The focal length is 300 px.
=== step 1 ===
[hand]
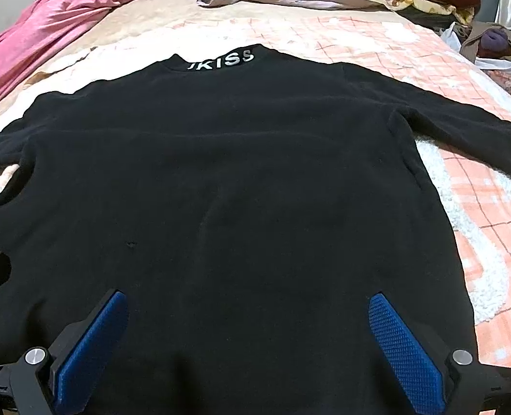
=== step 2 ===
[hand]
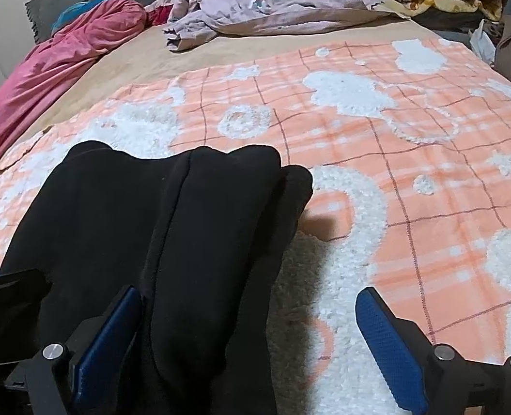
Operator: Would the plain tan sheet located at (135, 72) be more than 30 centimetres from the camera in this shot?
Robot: Yes.
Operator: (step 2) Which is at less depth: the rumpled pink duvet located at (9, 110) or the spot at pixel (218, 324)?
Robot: The spot at pixel (218, 324).
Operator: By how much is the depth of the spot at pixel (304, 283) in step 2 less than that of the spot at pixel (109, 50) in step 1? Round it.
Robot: 37 centimetres.
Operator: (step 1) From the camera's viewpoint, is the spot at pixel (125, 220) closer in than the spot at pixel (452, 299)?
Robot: No.
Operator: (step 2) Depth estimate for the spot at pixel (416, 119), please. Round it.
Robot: 25 centimetres.
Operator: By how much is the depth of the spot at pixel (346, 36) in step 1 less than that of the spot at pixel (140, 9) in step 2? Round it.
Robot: 73 centimetres.
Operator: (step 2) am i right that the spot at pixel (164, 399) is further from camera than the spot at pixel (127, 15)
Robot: No.
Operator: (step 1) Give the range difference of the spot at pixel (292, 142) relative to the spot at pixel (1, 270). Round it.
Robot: 13 centimetres.
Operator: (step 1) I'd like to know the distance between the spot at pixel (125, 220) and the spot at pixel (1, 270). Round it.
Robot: 10 centimetres.
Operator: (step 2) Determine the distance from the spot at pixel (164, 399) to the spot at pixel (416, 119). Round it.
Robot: 30 centimetres.
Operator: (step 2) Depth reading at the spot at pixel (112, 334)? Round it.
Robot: 8 centimetres.
